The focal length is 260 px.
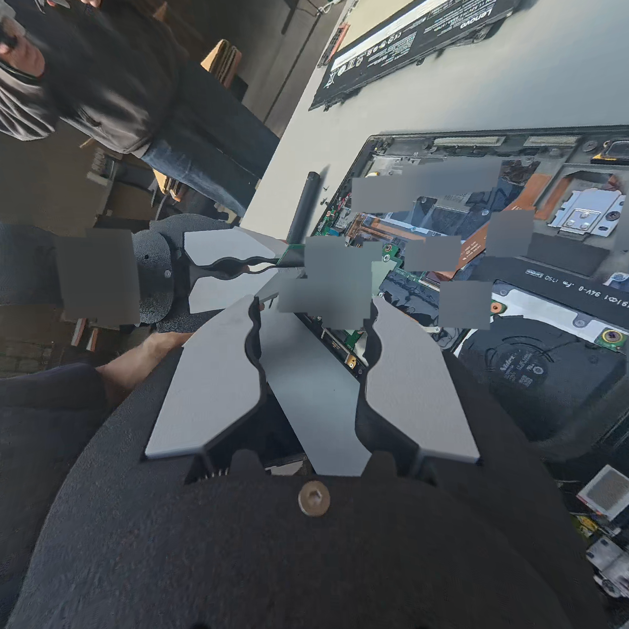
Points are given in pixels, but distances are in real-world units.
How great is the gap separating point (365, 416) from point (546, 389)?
0.123 metres

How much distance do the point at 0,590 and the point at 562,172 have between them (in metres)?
0.458

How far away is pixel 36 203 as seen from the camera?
370.7 cm

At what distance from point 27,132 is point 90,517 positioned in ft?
3.550

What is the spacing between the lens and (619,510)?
11.0 centimetres

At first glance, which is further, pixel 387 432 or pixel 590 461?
pixel 590 461

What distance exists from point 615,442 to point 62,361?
2617 mm

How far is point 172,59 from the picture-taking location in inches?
32.06

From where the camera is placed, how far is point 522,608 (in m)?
0.038

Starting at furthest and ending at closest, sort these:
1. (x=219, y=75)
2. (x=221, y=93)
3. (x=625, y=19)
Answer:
(x=219, y=75) → (x=221, y=93) → (x=625, y=19)

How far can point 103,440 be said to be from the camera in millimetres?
62

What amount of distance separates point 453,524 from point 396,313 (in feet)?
0.249

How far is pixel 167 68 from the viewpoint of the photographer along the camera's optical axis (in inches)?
31.83

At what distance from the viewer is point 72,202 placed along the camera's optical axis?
3.949 m

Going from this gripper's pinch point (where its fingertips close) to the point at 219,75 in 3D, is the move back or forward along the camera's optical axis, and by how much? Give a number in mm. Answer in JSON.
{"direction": "forward", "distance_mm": 1010}

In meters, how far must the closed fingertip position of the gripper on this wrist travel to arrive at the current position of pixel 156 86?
1.053

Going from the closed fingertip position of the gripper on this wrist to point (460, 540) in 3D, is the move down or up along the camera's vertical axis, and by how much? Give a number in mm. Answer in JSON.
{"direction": "down", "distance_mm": 47}

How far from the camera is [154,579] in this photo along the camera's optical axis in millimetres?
40

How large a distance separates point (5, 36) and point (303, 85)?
7.806 ft

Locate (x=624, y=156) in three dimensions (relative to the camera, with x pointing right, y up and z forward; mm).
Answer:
(163, 83, 139)

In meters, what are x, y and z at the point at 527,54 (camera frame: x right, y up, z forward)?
(0.161, 0.197, 0.199)

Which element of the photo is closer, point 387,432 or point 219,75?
point 387,432

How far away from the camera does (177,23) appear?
3.201 meters

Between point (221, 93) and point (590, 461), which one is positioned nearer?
point (590, 461)

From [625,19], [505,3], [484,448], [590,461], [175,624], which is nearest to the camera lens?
[175,624]

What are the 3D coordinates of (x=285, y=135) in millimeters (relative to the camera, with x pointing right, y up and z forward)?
(-54, 328, 485)

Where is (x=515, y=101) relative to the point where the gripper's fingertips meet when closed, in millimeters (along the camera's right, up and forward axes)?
(150, 151, 52)
